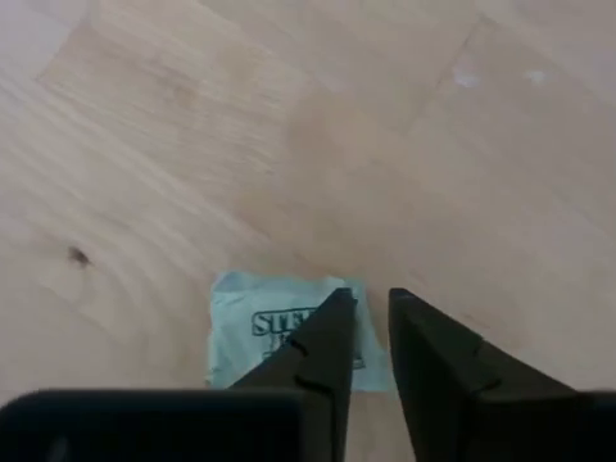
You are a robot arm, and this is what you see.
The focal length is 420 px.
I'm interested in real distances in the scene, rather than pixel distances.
Pixel [571, 125] and pixel [503, 91]: distance? Reply in plain English.
Looks like 2.4 cm.
Give me the range from the camera to pixel [503, 91]. Reply in plain English.
Roughly 12.9 cm.
Estimate the distance between the camera and pixel [57, 162]. Reply in plain English.
Roughly 12.9 cm.
Depth estimate for pixel [448, 367], please. Reply in plain English.
6.4 cm.
How far is pixel [388, 362] to pixel [389, 148]? Reply in plain English.
About 6.4 cm, straight-line.
